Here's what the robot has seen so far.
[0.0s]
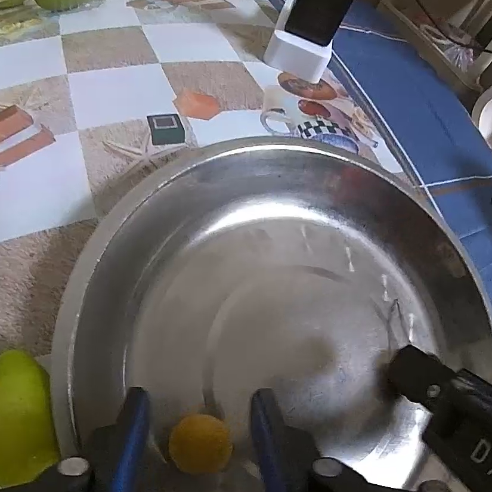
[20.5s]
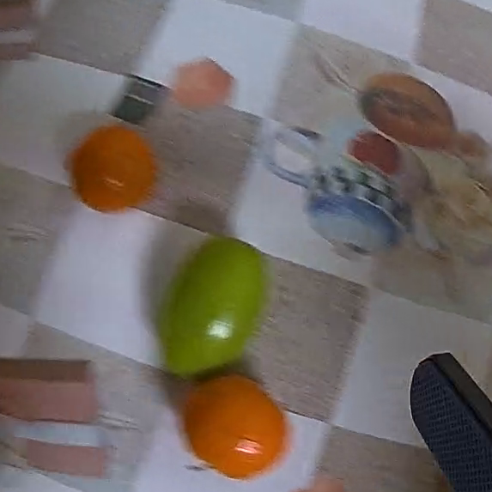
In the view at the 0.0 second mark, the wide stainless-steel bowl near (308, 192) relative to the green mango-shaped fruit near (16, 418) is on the right.
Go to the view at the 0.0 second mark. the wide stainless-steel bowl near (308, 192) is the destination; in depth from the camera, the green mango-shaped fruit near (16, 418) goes farther
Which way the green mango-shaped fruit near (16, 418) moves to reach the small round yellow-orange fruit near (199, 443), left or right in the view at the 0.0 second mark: right.
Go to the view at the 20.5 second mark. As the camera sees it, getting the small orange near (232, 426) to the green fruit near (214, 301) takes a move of 0.6cm left, 4.0cm up and 2.0cm forward.
